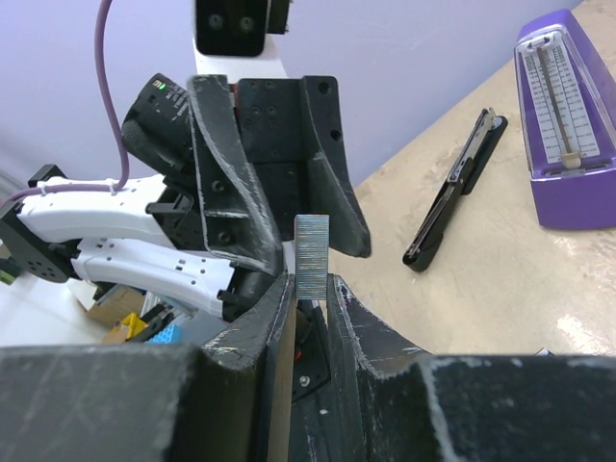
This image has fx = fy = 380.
What is the depth value of pixel (44, 72)? -> ~22 in
How far from the camera would you say pixel (466, 139) is? -> ~24 in
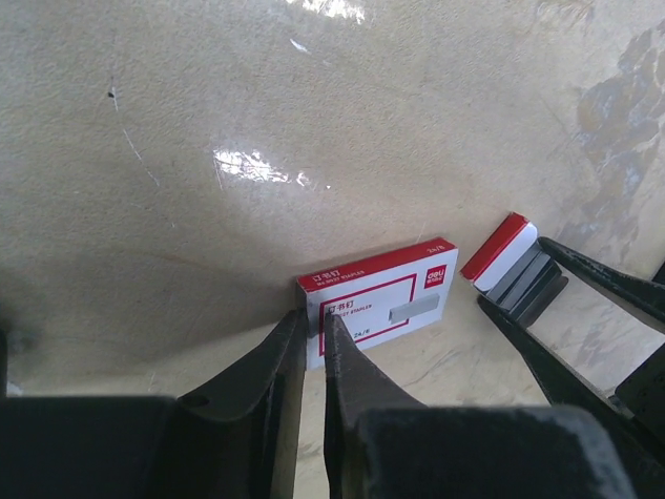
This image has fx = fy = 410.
What is the depth value of pixel (393, 143)? -> ~5 in
How far from the camera would you say pixel (449, 283) is? -> ~7 in
